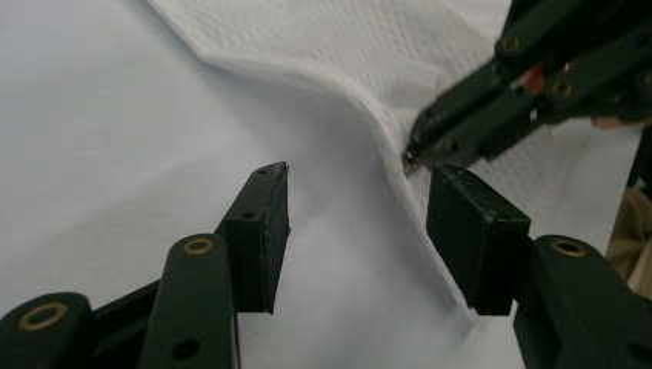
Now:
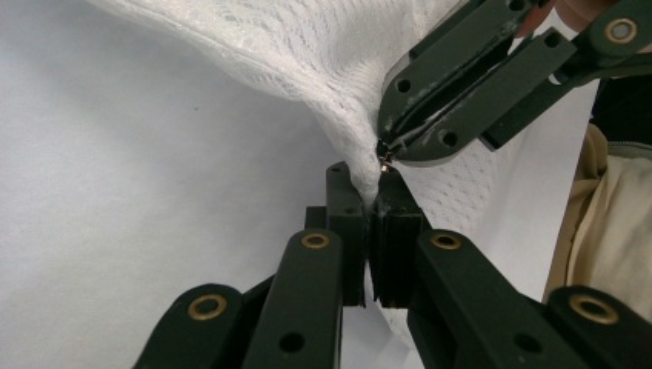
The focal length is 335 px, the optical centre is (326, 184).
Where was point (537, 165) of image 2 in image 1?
[574, 217]
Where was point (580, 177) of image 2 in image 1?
[625, 236]
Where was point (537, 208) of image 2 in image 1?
hidden
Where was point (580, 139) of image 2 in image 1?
[618, 199]
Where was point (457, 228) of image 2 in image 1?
hidden
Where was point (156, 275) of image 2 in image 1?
hidden
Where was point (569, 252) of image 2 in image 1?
hidden
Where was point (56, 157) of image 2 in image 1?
[208, 166]
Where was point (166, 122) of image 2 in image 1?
[278, 150]
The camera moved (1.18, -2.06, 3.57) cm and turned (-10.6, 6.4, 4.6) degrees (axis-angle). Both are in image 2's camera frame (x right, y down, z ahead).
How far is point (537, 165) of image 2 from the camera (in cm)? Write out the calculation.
Same point in image 1: (574, 217)
Lens distortion: small
Without the rotation = (574, 217) rotated by (10.6, -6.4, -4.6) degrees = (520, 137)
Shift in y = 137 - 165 = -28 px
Pixels from centre = 137 - 184 = -47 px
Depth = (focal length * move down - pixels from centre * move ahead) / shift = (335 * (-2.06) - (-47) * 3.57) / (-28) = (-690.1 - (-167.79)) / (-28) = -522.31 / (-28) = 18.7 cm
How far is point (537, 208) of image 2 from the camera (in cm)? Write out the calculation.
Same point in image 1: hidden, so can't triangulate
Estimated depth ~ 18.6 cm
